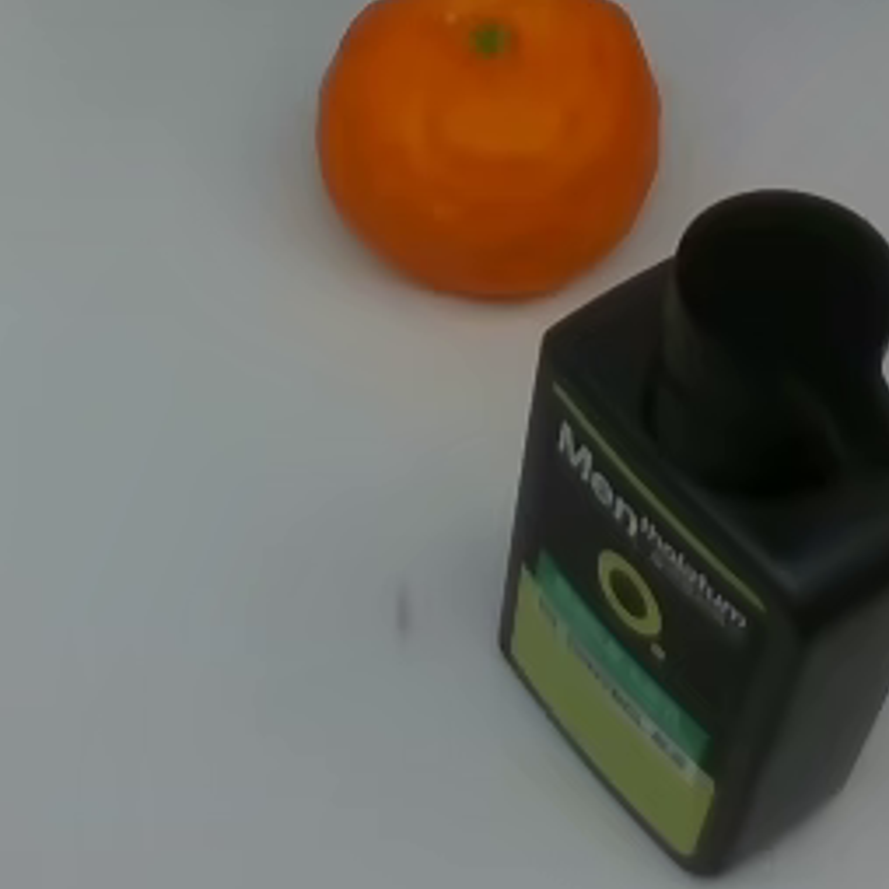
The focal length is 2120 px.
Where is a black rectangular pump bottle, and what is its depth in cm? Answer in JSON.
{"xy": [736, 519], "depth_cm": 31.5}
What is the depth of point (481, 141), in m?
0.435
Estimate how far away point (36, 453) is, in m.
0.441
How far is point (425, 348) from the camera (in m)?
0.459
